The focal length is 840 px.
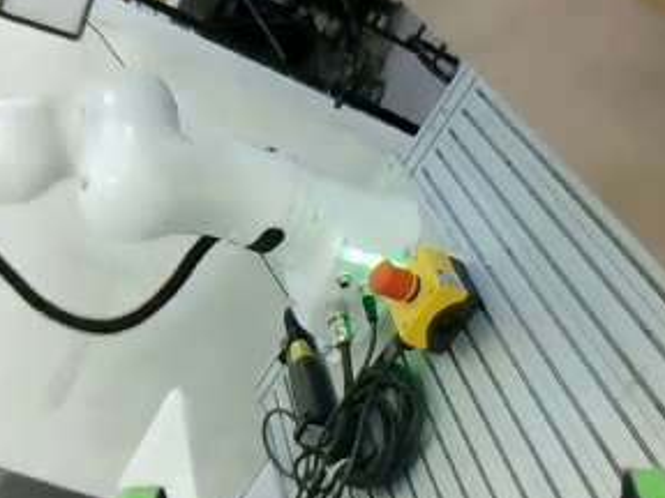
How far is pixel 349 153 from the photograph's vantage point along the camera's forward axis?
139.1cm

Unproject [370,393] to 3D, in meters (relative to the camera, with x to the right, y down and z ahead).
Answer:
(0.041, 0.160, 0.918)

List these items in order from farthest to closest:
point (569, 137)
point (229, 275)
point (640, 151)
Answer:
point (229, 275) > point (569, 137) > point (640, 151)

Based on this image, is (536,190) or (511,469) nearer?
(511,469)

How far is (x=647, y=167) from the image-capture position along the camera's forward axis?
51.1 cm

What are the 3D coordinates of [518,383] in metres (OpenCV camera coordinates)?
(0.171, 0.125, 0.754)

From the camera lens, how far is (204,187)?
0.840 m

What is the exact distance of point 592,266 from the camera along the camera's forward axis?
0.723 metres

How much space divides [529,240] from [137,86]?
0.427 m

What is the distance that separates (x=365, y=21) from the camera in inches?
118.18

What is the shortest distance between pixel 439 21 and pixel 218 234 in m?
0.322

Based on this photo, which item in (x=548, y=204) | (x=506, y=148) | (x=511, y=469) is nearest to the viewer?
(x=511, y=469)

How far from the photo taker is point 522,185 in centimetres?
84.7

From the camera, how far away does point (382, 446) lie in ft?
2.885

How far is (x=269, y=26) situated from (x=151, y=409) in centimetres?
160.4

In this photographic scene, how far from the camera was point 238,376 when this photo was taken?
2388mm

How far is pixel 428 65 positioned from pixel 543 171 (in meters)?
1.883

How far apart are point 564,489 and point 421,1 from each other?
524 mm

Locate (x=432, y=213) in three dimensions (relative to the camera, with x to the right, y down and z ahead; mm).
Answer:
(117, -42, 978)

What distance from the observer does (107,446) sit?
93.88 inches

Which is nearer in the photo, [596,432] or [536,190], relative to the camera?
[596,432]

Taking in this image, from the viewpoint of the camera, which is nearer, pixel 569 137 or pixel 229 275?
pixel 569 137

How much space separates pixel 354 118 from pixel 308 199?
51.0cm
